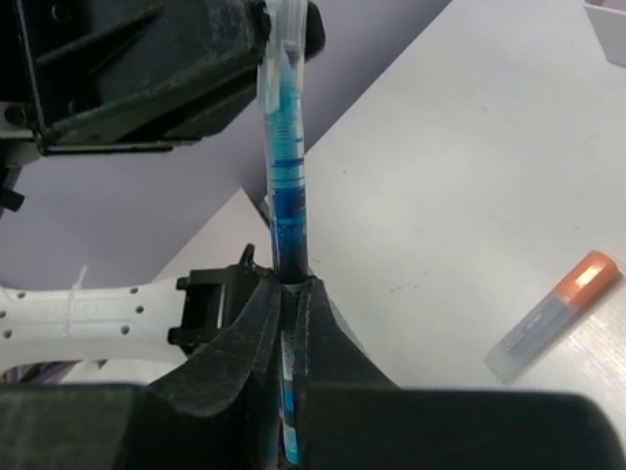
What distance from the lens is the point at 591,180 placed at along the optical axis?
43.1cm

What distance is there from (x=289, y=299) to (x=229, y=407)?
0.214 feet

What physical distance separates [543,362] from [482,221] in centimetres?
13.8

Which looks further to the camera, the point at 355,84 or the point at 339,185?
the point at 355,84

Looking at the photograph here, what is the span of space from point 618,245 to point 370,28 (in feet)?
1.386

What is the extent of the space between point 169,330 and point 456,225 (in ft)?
0.878

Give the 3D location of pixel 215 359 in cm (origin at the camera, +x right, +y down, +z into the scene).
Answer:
(-1.6, 2.1, 8.9)

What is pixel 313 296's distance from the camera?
0.127 metres

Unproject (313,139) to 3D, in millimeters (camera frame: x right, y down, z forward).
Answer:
(0, -130, 728)

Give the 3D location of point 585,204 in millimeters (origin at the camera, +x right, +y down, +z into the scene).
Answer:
(217, -24, 424)

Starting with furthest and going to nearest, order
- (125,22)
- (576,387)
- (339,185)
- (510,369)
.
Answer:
1. (339,185)
2. (510,369)
3. (576,387)
4. (125,22)

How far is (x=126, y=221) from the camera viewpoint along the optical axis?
695 mm

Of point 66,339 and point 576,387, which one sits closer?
point 576,387

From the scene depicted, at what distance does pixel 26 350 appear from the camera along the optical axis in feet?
1.419

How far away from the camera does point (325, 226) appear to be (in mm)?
605

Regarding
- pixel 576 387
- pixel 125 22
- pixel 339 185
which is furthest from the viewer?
pixel 339 185

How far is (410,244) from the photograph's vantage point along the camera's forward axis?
0.517 m

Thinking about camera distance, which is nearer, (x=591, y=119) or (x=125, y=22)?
(x=125, y=22)

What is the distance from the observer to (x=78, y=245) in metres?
0.689

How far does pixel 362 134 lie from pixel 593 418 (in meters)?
0.622

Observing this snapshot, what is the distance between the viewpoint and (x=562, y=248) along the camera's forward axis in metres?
0.420

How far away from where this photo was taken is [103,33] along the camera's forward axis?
14.8 cm
